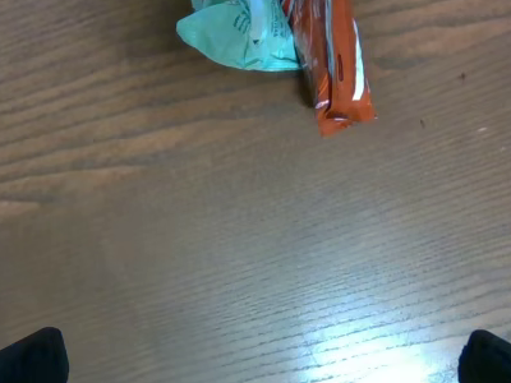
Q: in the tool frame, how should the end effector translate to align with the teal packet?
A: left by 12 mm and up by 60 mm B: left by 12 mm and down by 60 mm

A: left by 12 mm and up by 60 mm

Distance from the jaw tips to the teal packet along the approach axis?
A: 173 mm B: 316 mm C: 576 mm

A: 173 mm

